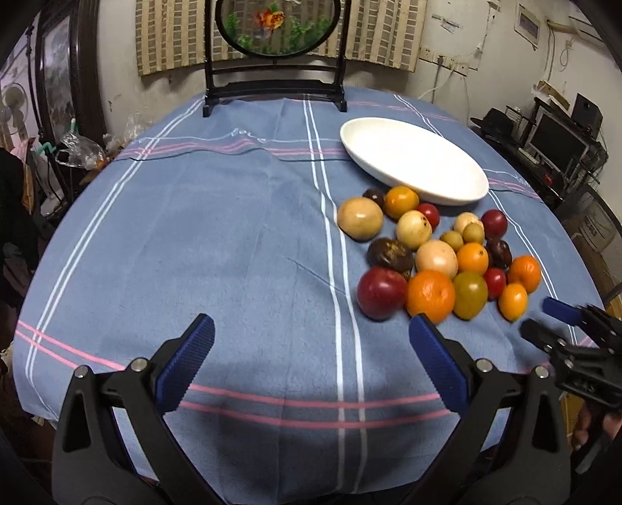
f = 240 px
From the viewpoint of this photo, the spot at [311, 237] is two hundred thirty millimetres away.
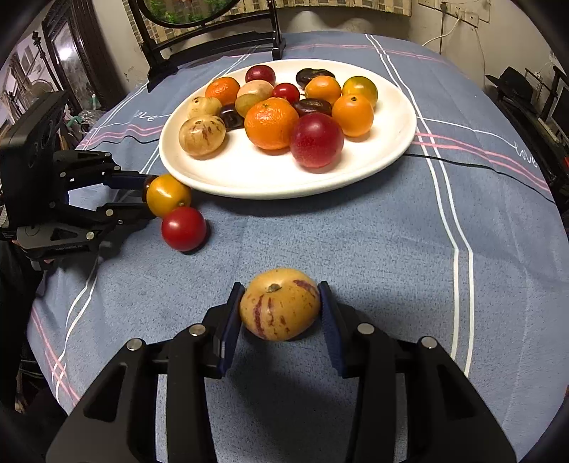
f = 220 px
From the viewpoint of this photo, the spot at [343, 169] is one hundred fifty-seven millimetres away.
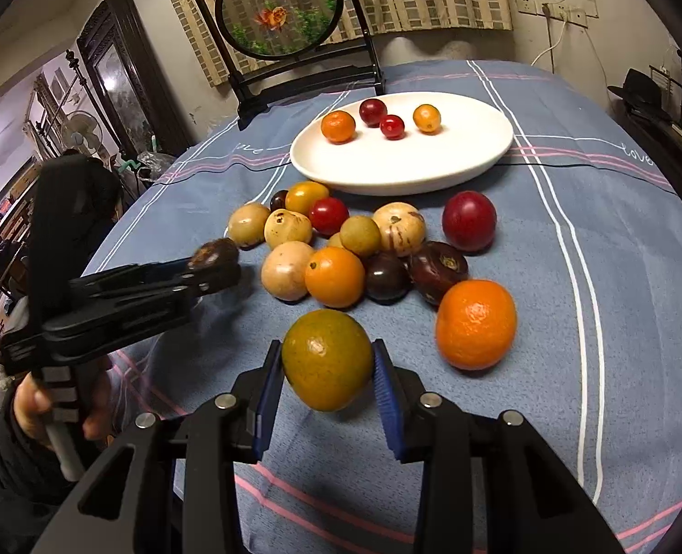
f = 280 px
From the viewpoint of this photo, the spot at [220, 182] is three hundred sixty-four millimetres away.
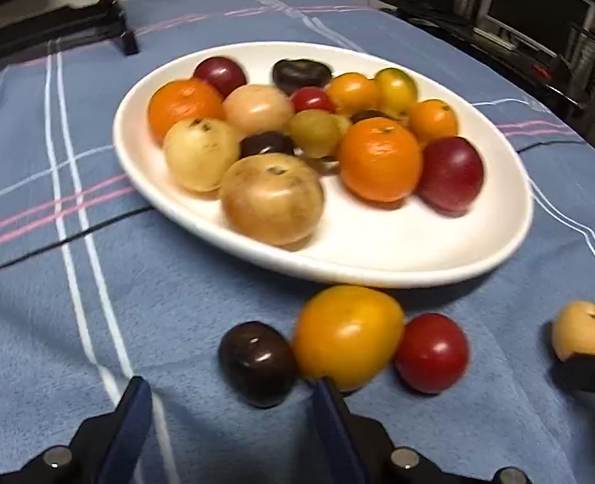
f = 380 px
From the viewpoint of this photo, the spot at [410, 392] is one hundred forty millimetres away.
